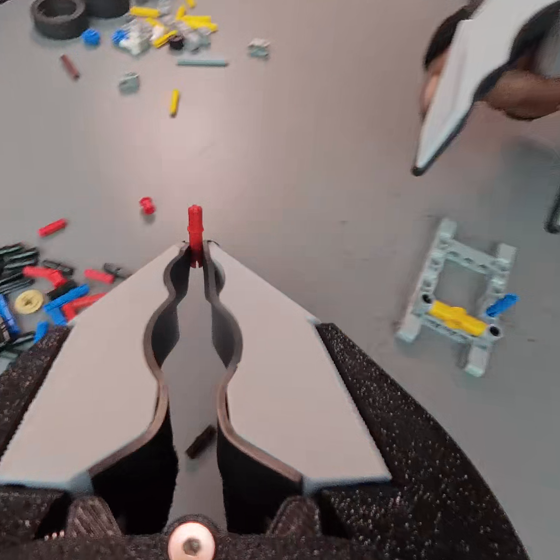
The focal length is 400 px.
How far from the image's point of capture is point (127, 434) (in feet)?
0.215

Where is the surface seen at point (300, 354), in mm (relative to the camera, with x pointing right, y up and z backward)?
(3, -17, -90)

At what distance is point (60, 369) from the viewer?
0.076 meters

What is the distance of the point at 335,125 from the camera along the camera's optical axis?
0.296m

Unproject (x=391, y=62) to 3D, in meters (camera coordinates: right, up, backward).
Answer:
(0.083, 0.171, -0.348)

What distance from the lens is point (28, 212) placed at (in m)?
0.210

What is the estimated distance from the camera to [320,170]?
271 millimetres

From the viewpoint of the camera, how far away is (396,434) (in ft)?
0.248

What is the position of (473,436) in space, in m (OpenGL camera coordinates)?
(0.084, -0.071, -0.199)

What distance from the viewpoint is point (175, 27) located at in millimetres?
321

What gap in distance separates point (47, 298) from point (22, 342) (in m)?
0.026

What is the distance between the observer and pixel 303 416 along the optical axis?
7.6 centimetres

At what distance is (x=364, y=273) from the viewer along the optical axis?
0.772 feet
